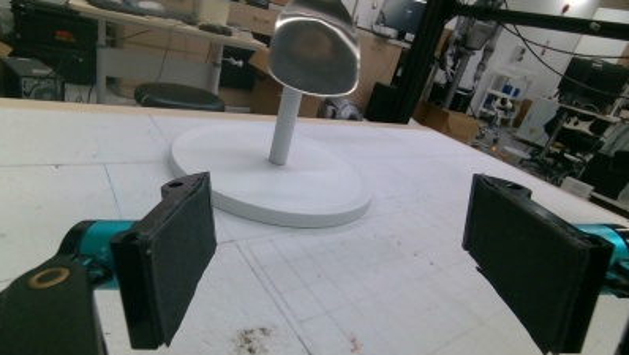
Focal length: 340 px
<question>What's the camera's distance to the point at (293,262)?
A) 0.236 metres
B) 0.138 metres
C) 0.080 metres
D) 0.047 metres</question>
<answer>A) 0.236 metres</answer>
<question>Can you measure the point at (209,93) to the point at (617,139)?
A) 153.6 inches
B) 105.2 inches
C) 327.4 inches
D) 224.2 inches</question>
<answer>A) 153.6 inches</answer>
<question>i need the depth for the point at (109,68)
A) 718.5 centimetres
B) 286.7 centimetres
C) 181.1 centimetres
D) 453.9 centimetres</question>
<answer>C) 181.1 centimetres</answer>
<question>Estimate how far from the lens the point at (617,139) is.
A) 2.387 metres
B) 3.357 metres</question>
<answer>B) 3.357 metres</answer>
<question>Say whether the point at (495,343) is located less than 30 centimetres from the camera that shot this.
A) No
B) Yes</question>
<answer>B) Yes</answer>
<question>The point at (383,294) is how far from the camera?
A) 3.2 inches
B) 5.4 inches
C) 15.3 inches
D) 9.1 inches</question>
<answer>D) 9.1 inches</answer>
